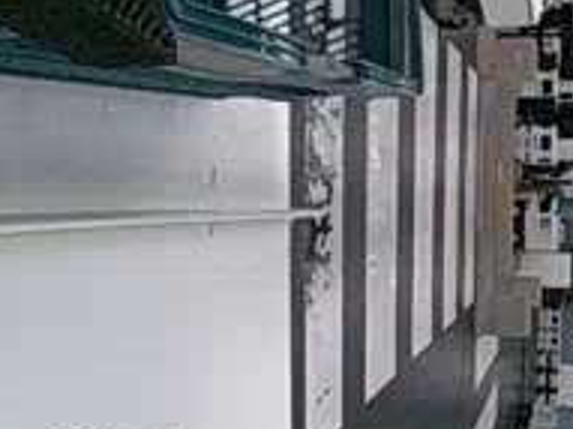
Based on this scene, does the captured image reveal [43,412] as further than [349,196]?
No

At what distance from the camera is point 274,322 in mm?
628

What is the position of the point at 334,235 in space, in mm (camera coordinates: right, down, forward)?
(213, 90, 2798)

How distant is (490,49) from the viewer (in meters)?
6.192

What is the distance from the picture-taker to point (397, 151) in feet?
12.044

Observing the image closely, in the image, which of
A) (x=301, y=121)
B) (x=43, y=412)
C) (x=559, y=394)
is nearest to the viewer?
(x=43, y=412)

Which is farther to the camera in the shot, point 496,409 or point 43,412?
point 496,409

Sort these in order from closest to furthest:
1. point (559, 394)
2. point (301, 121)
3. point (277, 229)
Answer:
point (277, 229) < point (301, 121) < point (559, 394)

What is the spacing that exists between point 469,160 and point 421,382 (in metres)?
2.344

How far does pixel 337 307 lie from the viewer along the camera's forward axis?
9.397 feet

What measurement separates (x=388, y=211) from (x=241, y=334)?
3.016 metres

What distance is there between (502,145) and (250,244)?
6919 mm

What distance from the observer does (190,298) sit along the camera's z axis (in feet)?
1.654

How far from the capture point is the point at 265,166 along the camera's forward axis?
2.056 feet

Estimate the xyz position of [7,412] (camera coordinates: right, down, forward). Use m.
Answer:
(-0.139, 0.102, 0.360)

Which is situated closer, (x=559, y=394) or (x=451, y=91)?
(x=451, y=91)

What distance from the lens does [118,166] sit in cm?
45.0

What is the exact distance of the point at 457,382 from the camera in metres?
5.560

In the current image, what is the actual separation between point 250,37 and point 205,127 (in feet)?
0.972

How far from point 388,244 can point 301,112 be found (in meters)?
1.286

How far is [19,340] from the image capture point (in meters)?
0.366

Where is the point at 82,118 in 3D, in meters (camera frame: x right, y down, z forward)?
(-0.118, -0.057, 0.423)

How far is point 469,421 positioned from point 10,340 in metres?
6.486
